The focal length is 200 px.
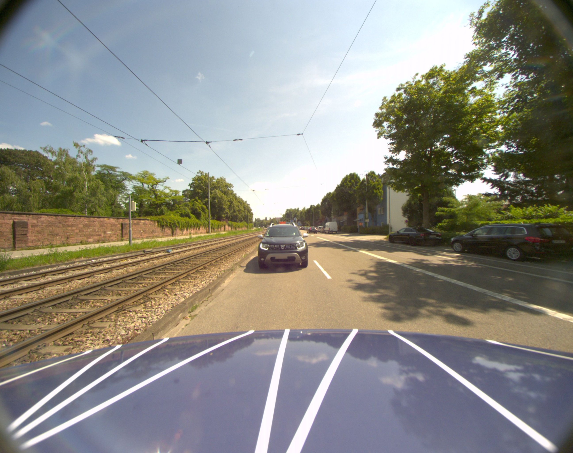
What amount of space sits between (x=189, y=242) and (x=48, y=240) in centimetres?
811

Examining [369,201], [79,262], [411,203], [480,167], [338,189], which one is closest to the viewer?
[79,262]

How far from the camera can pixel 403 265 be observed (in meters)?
7.80

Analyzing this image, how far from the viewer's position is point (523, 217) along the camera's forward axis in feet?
58.8

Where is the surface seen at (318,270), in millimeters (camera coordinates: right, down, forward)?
(1137, 1526, 7312)

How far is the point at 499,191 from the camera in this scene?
88.5 ft

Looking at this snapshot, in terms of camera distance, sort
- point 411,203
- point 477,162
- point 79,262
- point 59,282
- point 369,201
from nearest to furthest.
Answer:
1. point 59,282
2. point 79,262
3. point 477,162
4. point 411,203
5. point 369,201

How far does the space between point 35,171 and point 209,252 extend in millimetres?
51866

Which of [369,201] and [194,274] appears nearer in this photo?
[194,274]

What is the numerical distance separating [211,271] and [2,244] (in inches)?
473

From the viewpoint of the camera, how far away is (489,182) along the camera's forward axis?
2726 centimetres

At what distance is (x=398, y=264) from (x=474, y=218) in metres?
16.6

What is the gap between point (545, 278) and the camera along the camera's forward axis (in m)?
6.35

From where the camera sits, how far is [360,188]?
3695 centimetres

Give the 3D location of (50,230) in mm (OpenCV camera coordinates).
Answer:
(-14547, 120, 12354)

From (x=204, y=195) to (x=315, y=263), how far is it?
52053 mm

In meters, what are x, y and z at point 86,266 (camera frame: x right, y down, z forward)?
(-8.40, 1.58, 8.40)

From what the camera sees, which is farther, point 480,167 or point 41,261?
point 480,167

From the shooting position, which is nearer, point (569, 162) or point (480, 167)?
point (569, 162)

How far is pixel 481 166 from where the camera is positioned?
15.1m

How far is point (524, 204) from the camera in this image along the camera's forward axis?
85.6 feet

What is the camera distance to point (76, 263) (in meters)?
8.43

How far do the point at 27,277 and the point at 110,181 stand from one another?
68.8m
